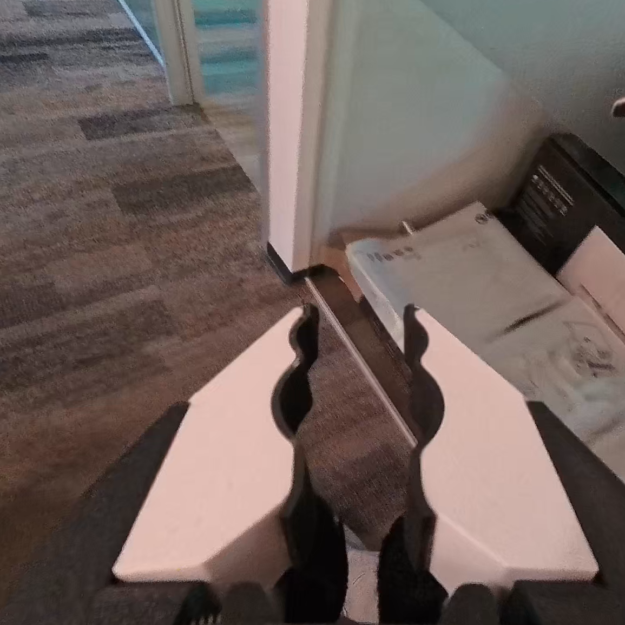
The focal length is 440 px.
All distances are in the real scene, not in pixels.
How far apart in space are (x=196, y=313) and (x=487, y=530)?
1.470m

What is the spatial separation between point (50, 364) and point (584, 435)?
1483 mm

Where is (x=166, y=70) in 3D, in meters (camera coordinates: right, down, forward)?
(-0.582, -0.990, 2.053)

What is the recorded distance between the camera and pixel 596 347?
1239 millimetres

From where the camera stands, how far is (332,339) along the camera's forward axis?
1.457 meters

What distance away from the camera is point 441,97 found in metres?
1.247

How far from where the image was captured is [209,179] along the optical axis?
1.885 m

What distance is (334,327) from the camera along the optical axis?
1.485 meters

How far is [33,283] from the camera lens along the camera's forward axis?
1501 mm

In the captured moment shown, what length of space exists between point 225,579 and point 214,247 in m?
1.656

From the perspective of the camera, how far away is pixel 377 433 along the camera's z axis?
1.266 meters

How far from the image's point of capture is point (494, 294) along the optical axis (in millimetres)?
1347

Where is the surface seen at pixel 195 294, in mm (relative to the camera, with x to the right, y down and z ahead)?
(-371, -43, 1525)

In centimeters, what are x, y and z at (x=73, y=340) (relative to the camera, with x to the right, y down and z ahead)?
(-68.9, 9.8, 138.9)

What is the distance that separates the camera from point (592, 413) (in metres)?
1.071
